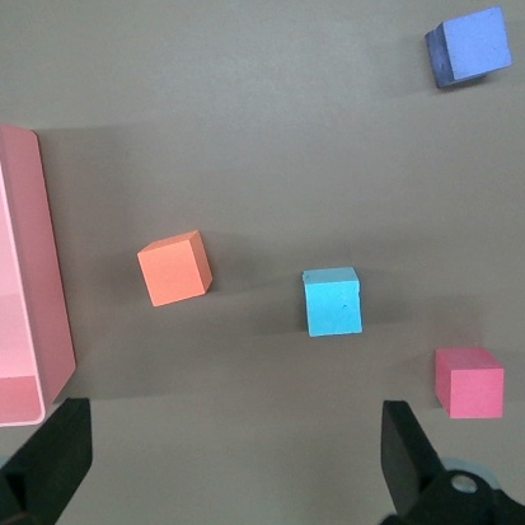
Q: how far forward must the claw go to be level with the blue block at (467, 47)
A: 340 mm
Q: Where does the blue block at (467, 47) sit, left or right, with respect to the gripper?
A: right
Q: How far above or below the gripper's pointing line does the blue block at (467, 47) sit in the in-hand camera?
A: up 209 mm
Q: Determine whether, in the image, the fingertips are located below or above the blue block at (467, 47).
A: below
